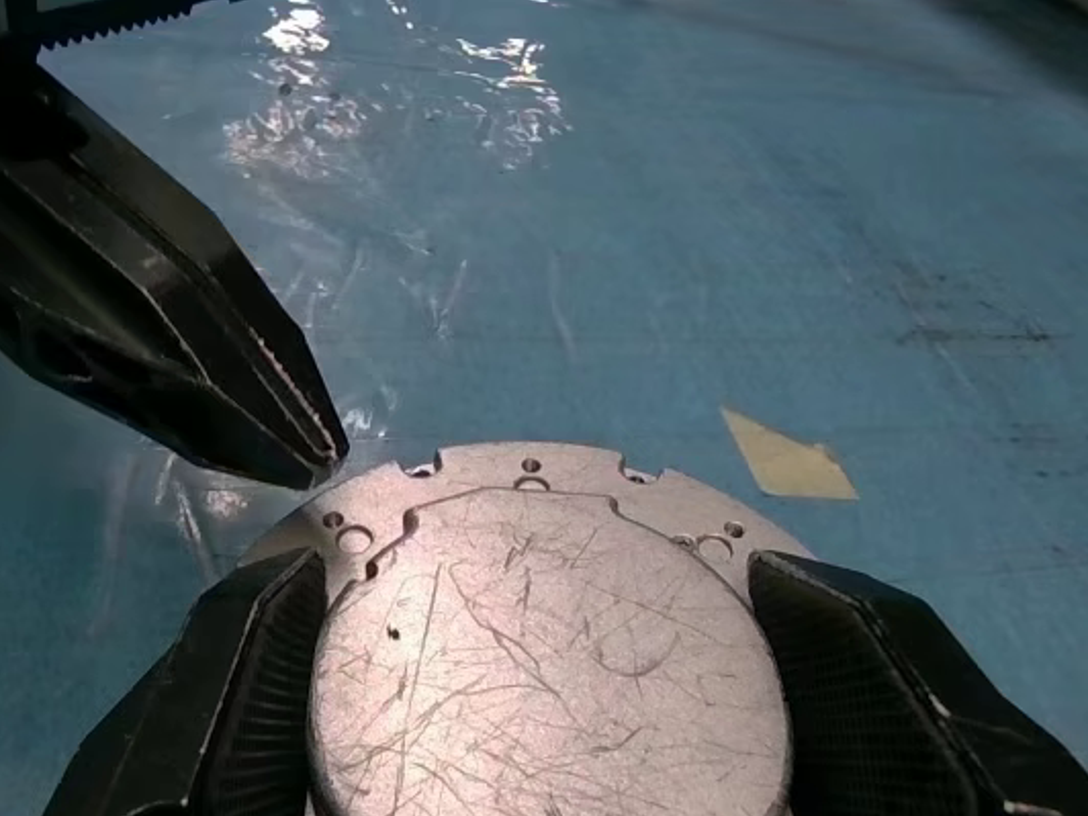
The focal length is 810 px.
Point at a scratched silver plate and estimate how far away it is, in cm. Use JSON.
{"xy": [551, 735], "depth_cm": 8.2}
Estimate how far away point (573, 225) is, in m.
0.252
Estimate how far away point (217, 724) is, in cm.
6.6
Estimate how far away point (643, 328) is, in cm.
22.3
